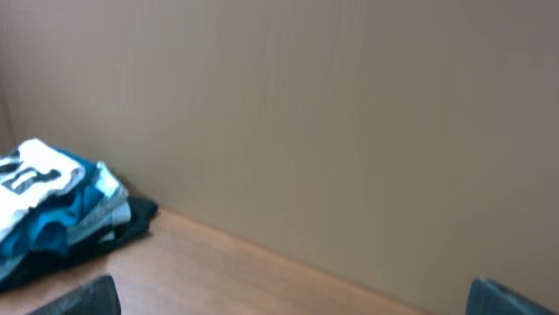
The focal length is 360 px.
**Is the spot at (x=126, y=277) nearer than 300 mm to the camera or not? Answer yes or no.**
No.

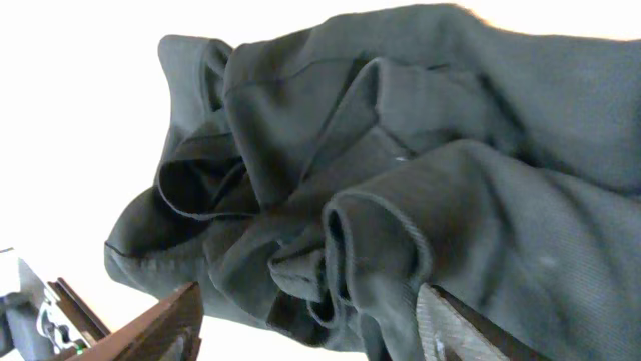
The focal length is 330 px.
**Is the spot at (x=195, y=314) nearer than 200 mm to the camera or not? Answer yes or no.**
Yes.

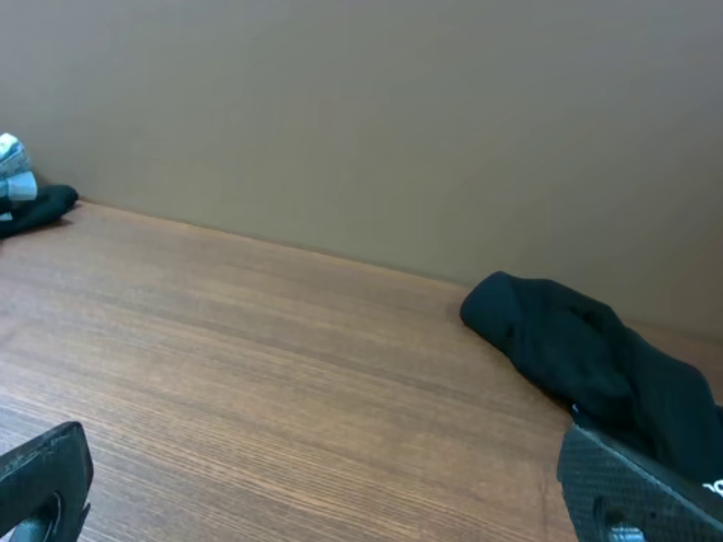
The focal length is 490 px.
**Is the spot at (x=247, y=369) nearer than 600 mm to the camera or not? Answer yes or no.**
Yes.

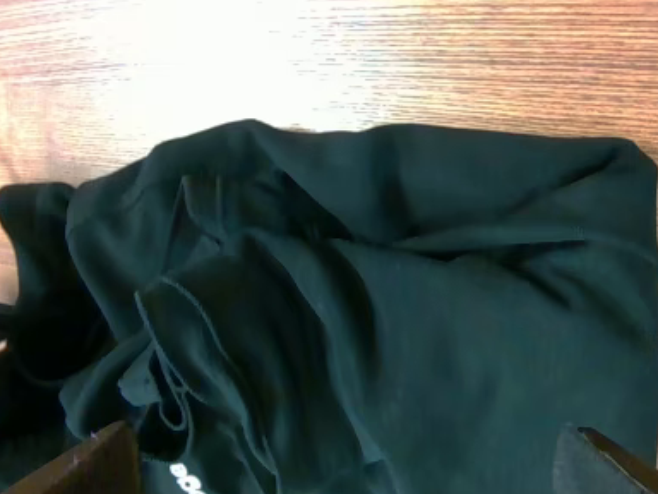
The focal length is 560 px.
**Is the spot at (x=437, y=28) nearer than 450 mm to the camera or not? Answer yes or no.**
Yes.

